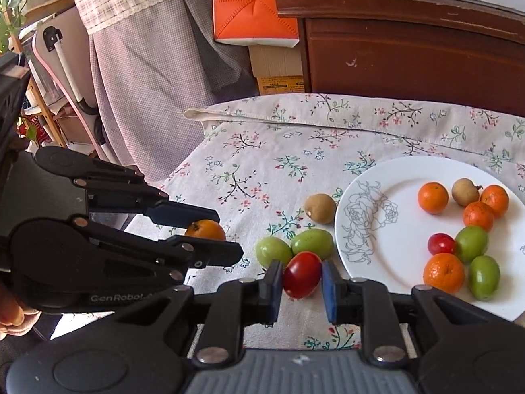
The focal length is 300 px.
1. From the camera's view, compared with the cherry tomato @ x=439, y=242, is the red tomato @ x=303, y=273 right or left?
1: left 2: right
1
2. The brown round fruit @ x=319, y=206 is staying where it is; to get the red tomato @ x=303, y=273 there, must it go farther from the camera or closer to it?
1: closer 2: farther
2
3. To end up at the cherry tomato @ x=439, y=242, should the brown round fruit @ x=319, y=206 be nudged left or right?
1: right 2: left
1
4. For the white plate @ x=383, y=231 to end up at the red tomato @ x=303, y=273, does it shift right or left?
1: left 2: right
1
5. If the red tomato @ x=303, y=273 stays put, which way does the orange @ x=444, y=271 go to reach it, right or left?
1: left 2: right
1
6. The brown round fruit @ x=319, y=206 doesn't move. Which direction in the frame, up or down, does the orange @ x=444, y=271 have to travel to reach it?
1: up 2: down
1
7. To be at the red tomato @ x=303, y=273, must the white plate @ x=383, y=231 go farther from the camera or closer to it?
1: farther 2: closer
2
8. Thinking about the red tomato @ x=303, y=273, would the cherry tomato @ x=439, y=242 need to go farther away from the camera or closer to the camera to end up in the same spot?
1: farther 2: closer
2
